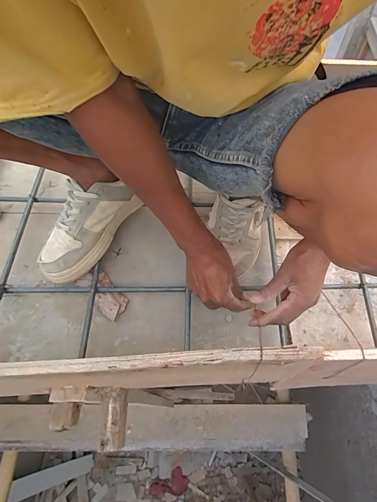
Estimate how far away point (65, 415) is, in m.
0.553
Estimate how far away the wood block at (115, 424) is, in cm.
56.9
